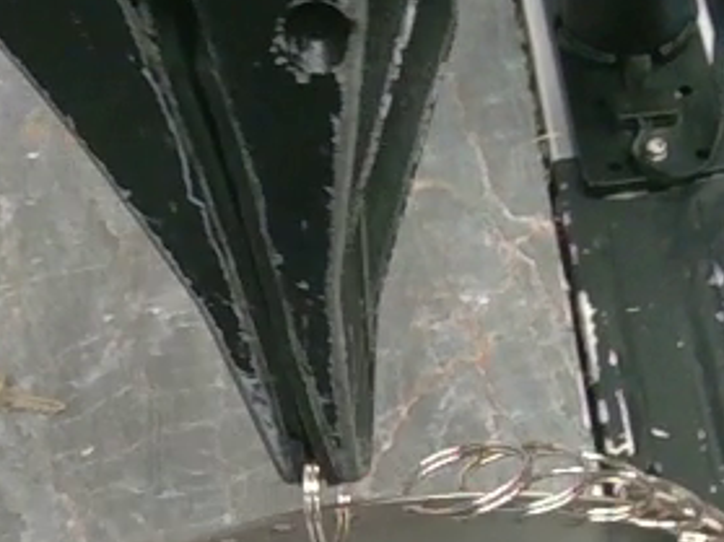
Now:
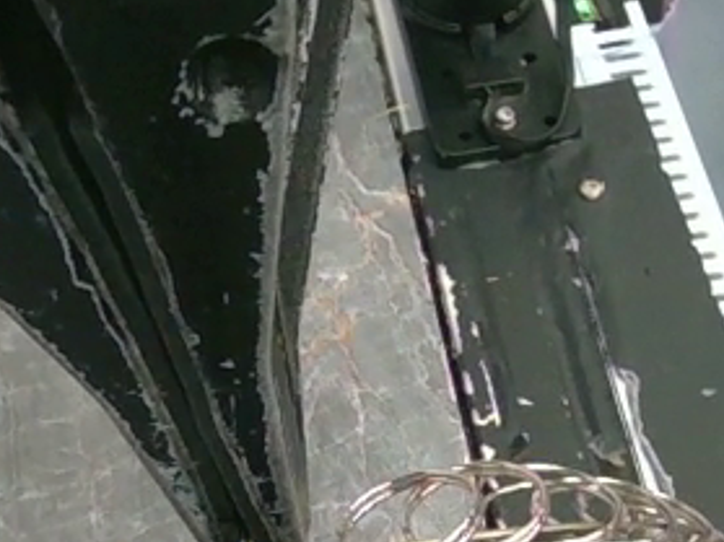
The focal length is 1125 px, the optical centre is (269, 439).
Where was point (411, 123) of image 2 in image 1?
[560, 151]
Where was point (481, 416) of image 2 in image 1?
[614, 445]
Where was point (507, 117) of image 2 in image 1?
[658, 149]
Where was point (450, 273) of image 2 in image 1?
[591, 301]
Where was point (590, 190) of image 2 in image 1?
out of view
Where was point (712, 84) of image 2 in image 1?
out of view
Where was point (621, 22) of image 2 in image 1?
out of view
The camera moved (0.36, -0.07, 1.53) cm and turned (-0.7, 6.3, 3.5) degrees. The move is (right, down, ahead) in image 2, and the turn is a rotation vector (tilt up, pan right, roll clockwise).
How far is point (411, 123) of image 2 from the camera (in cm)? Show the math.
In image 1: (560, 151)
Lens distortion: small
Corrected for the turn = (560, 151) rotated by (0.7, -6.3, -3.5) degrees = (414, 129)
Shift in y = 129 - 123 = 6 px, too small to triangulate
Depth by eye ≈ 53.9 cm
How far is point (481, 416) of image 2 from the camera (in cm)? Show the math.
In image 1: (614, 445)
Lens distortion: small
Corrected for the turn = (614, 445) rotated by (0.7, -6.3, -3.5) degrees = (482, 414)
Shift in y = 414 - 416 = -2 px, too small to triangulate
Depth by eye ≈ 46.8 cm
